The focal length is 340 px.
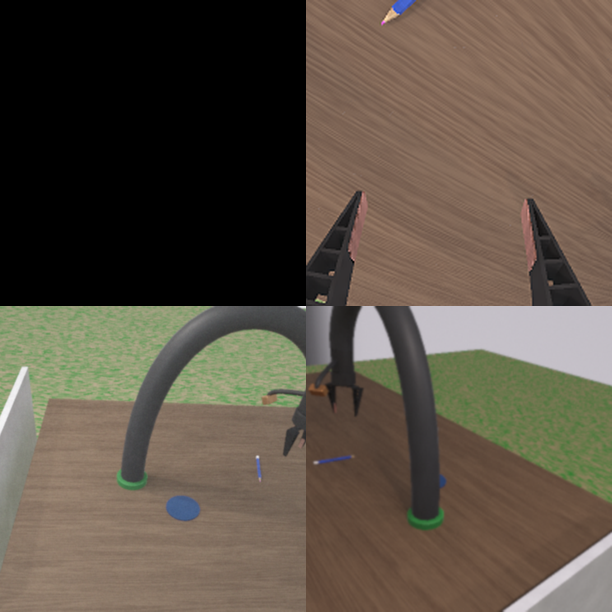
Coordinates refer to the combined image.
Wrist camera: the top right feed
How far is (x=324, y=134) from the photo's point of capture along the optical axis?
0.927 ft

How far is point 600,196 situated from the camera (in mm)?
335

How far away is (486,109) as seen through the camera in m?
0.265

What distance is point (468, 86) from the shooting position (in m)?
0.252

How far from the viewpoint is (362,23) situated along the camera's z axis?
218 millimetres
